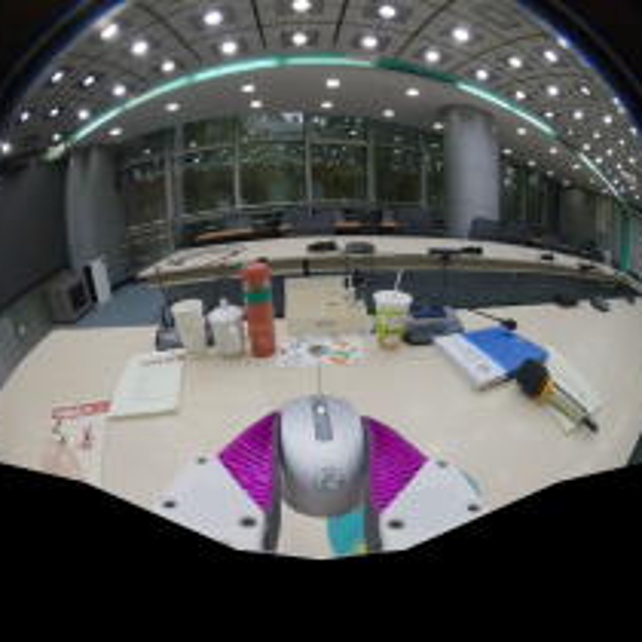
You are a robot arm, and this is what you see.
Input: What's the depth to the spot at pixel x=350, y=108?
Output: Approximately 370.5 centimeters.
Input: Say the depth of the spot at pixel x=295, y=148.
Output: That's 433.8 centimeters.
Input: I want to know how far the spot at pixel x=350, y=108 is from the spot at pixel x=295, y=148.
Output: Around 133.8 centimeters.
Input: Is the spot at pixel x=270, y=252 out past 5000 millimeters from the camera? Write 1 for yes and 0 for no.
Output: 0
